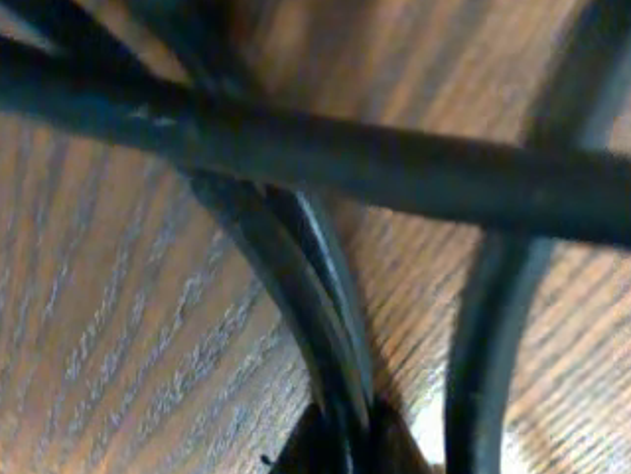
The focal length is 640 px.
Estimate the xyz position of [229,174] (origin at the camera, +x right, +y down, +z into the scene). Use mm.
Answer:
(-10, -7, 73)

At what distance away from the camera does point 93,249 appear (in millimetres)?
87

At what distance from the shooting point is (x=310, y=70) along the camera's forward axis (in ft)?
0.218

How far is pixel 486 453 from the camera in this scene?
96mm

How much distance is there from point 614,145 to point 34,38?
0.208 ft

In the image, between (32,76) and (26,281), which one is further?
(26,281)

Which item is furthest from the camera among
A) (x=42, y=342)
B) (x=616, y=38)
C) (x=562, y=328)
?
(x=42, y=342)

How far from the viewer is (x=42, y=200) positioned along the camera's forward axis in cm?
8.4

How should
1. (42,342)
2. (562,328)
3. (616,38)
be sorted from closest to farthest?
(616,38)
(562,328)
(42,342)

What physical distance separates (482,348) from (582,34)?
0.140 feet

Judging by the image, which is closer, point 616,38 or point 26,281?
point 616,38

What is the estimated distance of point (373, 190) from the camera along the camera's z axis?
0.071 meters

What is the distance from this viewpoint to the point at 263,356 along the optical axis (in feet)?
0.305

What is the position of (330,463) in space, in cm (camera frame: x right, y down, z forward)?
(0.2, 2.7, 7.7)

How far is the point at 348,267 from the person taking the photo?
0.082 metres

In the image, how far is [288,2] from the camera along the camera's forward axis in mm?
63

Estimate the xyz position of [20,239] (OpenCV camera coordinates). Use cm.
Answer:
(-4.0, 0.0, 8.9)

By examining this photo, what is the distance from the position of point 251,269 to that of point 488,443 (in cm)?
4.4

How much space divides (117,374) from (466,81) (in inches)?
2.77

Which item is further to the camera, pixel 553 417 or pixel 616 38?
pixel 553 417

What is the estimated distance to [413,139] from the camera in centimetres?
6.8

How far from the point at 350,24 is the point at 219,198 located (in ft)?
0.087
